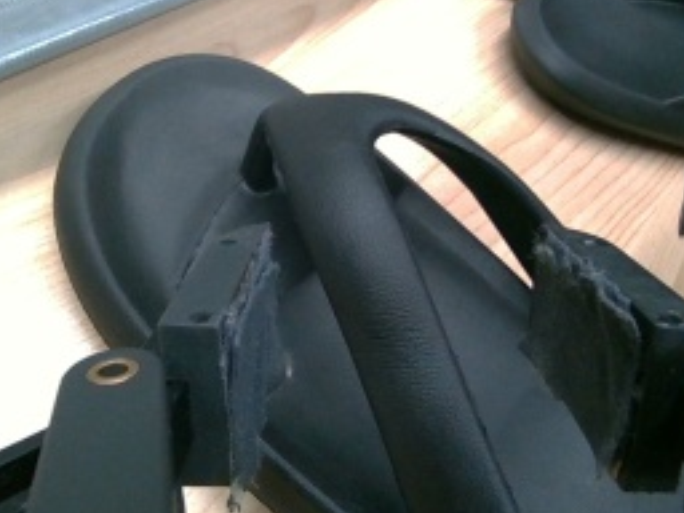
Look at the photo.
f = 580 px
What's the straight distance from pixel 169,54 over to pixel 188,474? (in millimetres) 194 mm
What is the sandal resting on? The sandal is resting on a light wooden surface.
Along the viewing direction, how far away is pixel 260,30? (in millimetres) 252 mm
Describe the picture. A black gripper with worn, fuzzy pads reaches over a black flip-flop on a pale wood-grain surface, with part of another black sandal at the upper right.
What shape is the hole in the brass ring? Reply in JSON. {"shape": "round"}
Camera-to-pixel 212,372 range? (in millimetres) 74 mm
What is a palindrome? A palindrome is a word or phrase that reads the same forwards and backwards, such as "level".
how far is pixel 581,372 from the strap @ 356,196 in real life
(in millimetres) 55 mm
